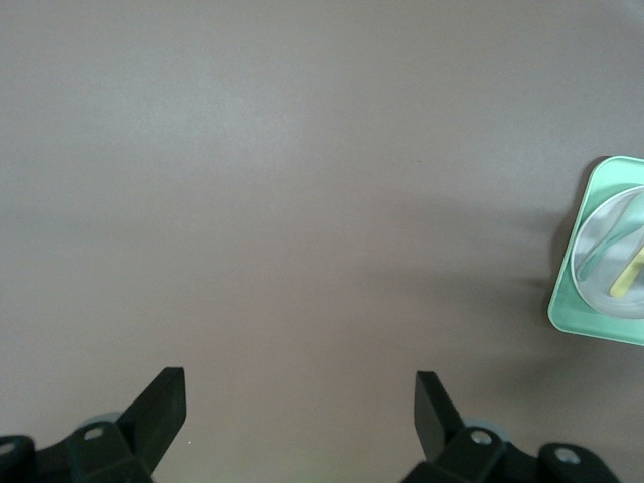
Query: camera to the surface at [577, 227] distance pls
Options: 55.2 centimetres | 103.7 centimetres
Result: 55.2 centimetres
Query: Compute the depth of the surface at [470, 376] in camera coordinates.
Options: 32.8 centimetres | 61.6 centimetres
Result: 61.6 centimetres
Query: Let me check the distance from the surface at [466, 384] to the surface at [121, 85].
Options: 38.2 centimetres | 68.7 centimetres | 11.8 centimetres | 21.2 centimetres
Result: 68.7 centimetres
